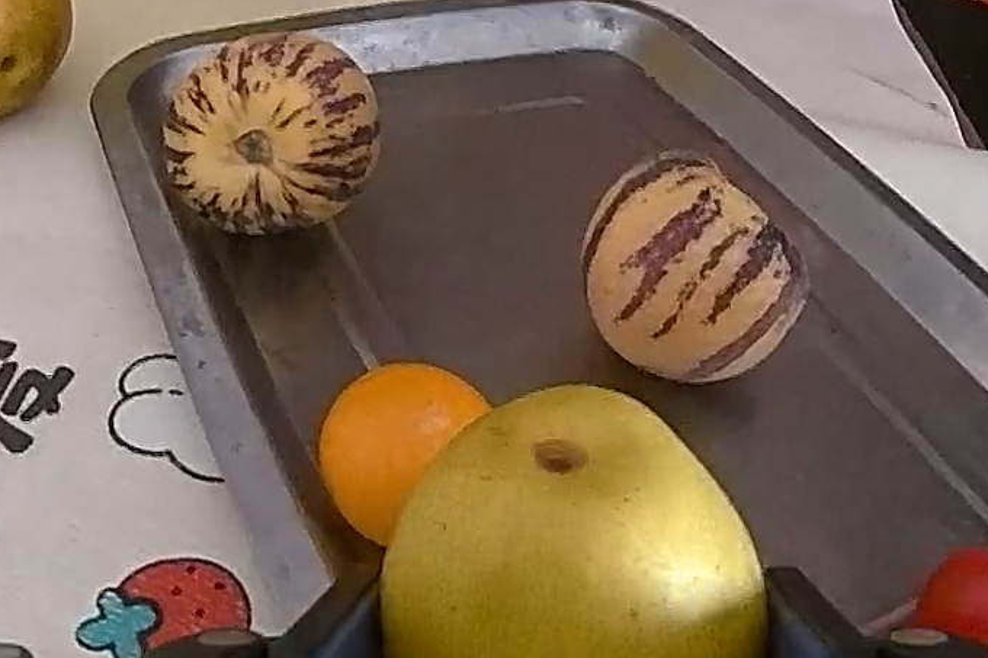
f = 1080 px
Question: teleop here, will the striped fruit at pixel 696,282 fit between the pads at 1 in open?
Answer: No

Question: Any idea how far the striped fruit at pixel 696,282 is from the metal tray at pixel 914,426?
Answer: Between the striped fruit at pixel 696,282 and the metal tray at pixel 914,426, the distance is 2.8 in.

